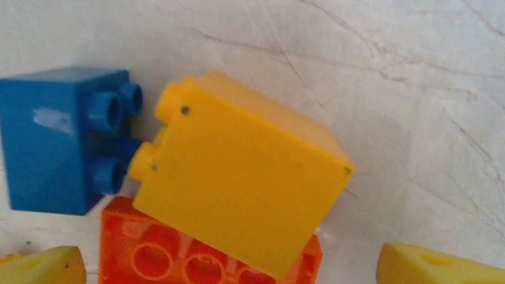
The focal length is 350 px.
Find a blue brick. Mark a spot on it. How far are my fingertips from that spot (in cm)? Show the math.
Where the fingertips would meet: at (229, 263), depth ≈ 9.3 cm
Blue brick: at (55, 140), depth ≈ 7.7 cm
Ahead = object depth - fingertip depth = 7.7 - 9.3 = -1.6 cm
Right of the fingertips ≈ -3.9 cm
Down from the fingertips ≈ -3.3 cm
Total distance = √(ahead² + right² + down²) = √((-1.6)² + (-3.9)² + (-3.3)²) = 5.4 cm
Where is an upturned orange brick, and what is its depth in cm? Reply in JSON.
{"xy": [206, 277], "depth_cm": 10.3}
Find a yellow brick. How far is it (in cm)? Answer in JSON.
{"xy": [241, 170], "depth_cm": 7.5}
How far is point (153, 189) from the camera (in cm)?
7.8
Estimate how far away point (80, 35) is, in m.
0.102
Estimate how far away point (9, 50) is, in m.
0.105
